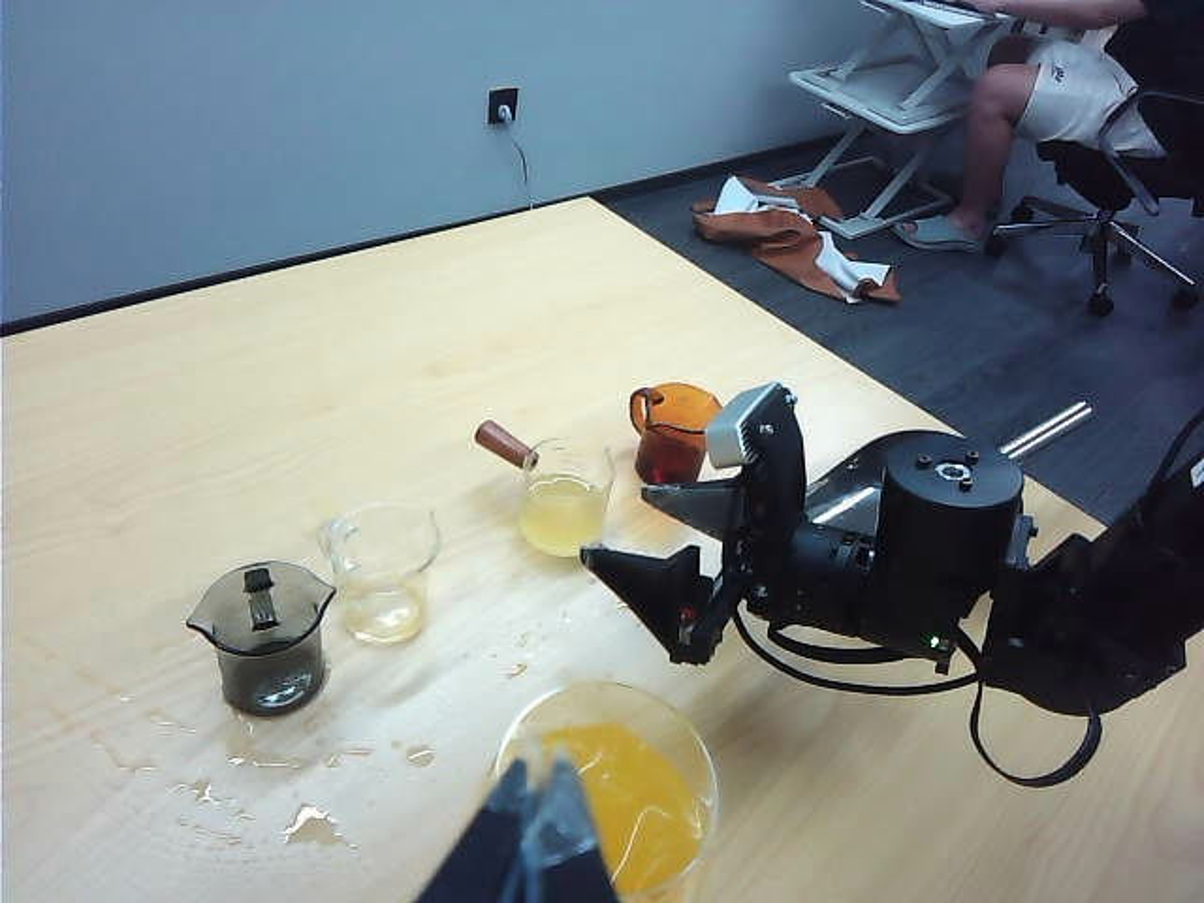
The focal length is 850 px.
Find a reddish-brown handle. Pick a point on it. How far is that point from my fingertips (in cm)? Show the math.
Where the fingertips would meet: pixel (534, 796), depth ≈ 9.5 cm
Reddish-brown handle: pixel (491, 437), depth ≈ 58.4 cm
Forward = object depth - fingertip depth = 58.4 - 9.5 = 48.9 cm
Right of the fingertips ≈ -7.7 cm
Down from the fingertips ≈ -4.9 cm
Distance = √(forward² + right² + down²) = √(48.9² + (-7.7)² + (-4.9)²) = 49.7 cm
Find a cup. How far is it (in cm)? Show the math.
Position in the image: (382, 546)
Opposite edges: (333, 572), (427, 572)
Apparent size = 427 - 333 = 94 px
True size ≈ 5.8 cm
Distance from the camera = focal length × true size / apparent size = 850 × 5.8 / 94 = 52.4 cm
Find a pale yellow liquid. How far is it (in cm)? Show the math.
Position in the image: (561, 516)
Opposite edges: (523, 505), (603, 526)
Apparent size = √((603 - 523)² + (526 - 505)²) = 83 px
True size ≈ 5.6 cm
Distance from the camera = focal length × true size / apparent size = 850 × 5.6 / 83 = 57.3 cm
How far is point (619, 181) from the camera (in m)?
2.864
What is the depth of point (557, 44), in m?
2.353
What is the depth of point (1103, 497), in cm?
208.8
